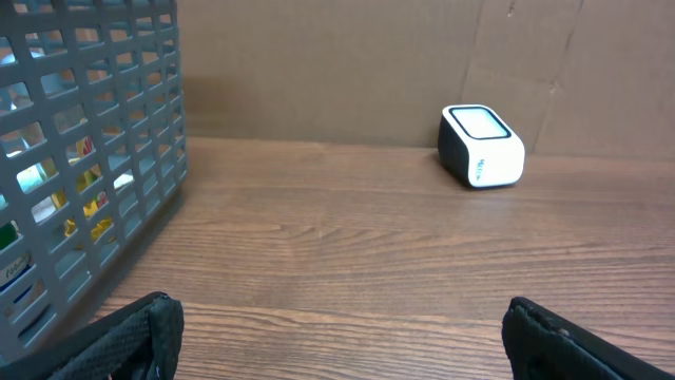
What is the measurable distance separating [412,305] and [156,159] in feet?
0.93

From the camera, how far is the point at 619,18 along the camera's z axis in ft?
1.65

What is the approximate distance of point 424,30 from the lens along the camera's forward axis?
52.9cm

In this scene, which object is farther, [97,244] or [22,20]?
[97,244]

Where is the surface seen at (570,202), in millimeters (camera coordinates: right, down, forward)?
(320, 16, 469)

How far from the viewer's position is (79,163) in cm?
23.4

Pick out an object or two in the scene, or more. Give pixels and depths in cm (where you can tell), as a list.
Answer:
- basket wall [73, 158]
- scanner [480, 147]: 46.7 cm

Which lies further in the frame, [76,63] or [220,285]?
[220,285]

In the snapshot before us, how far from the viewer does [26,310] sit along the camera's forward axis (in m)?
0.21

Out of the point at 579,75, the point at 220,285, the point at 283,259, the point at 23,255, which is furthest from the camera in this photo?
the point at 579,75

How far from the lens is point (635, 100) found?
0.56 metres

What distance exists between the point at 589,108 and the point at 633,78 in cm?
7.1

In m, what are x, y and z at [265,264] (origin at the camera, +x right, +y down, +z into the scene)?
(-0.075, 0.075, 0.350)

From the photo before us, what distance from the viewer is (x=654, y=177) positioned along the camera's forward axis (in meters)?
0.54

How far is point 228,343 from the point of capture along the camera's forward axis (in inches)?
10.69

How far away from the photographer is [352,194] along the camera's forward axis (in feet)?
1.55

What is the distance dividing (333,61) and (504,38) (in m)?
0.27

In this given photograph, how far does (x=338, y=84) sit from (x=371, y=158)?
0.14 m
